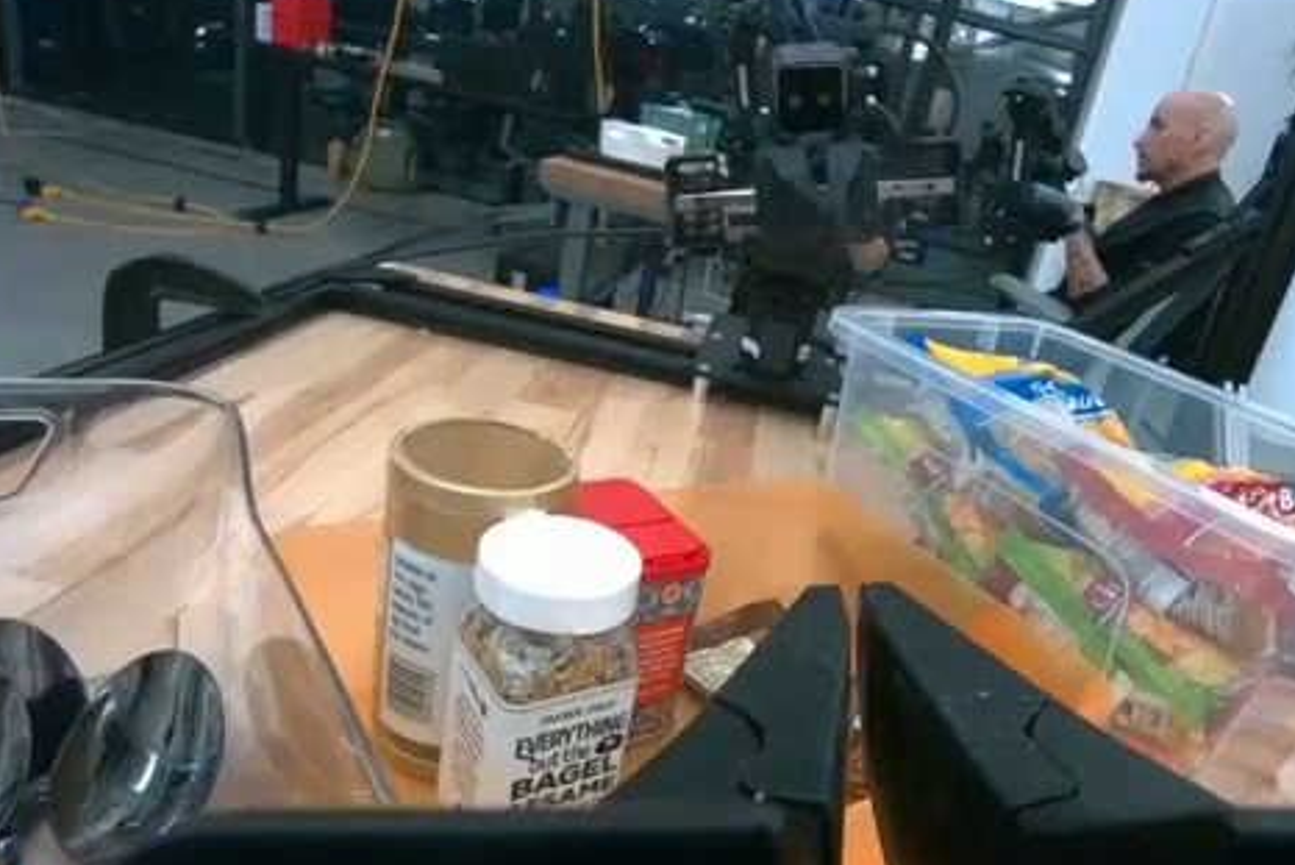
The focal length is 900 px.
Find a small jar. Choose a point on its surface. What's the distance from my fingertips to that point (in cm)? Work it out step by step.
Where the fingertips would meet: at (861, 625), depth ≈ 11.0 cm
Small jar: at (546, 643), depth ≈ 23.8 cm
Forward = object depth - fingertip depth = 23.8 - 11.0 = 12.8 cm
Right of the fingertips ≈ -7.2 cm
Down from the fingertips ≈ 2.8 cm
Total distance = √(forward² + right² + down²) = √(12.8² + (-7.2)² + 2.8²) = 15.0 cm
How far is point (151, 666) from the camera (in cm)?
27.8
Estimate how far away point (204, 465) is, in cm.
46.5
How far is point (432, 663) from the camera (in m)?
0.283
